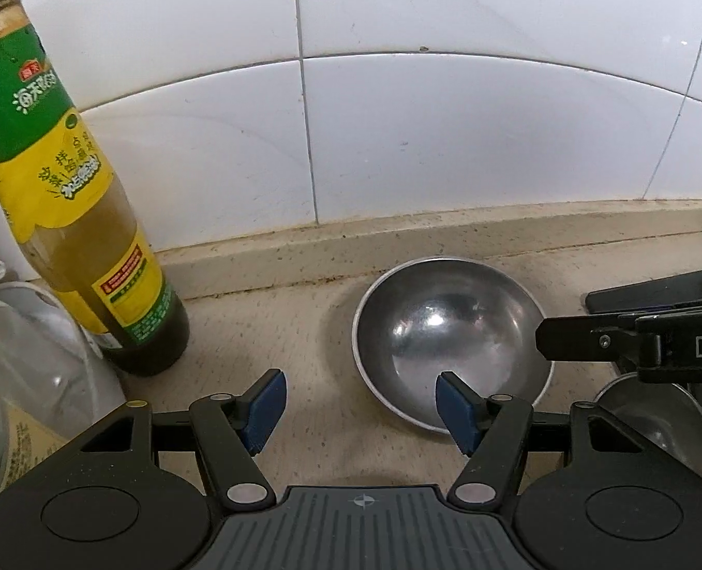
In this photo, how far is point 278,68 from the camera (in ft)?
0.613

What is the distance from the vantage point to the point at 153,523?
0.152 ft

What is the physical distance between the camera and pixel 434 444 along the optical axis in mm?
214

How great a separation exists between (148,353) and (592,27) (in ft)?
1.205

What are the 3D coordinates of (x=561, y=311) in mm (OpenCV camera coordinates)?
(166, 21, 273)

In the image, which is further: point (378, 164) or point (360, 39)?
point (378, 164)

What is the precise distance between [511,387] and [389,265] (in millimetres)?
135

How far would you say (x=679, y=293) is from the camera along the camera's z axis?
0.888 feet

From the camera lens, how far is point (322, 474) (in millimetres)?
205

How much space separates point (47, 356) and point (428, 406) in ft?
0.781

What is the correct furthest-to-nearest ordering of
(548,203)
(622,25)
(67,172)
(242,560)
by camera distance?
(548,203) → (622,25) → (67,172) → (242,560)

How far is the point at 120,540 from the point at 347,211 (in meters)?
0.252

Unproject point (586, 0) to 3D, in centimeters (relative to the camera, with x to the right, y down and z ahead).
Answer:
(14.8, -18.3, 16.1)

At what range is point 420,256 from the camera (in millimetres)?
297

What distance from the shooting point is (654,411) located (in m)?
0.170

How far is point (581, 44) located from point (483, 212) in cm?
15.3

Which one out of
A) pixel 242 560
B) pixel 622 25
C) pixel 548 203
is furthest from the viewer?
pixel 548 203

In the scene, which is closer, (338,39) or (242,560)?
(242,560)

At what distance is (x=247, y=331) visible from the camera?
0.271 meters

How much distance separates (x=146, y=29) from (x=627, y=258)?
42.6 cm

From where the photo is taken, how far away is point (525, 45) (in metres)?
0.189

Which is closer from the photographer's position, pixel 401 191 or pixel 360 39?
pixel 360 39

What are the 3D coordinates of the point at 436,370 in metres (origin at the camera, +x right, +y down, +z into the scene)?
(0.051, 0.052, 0.226)
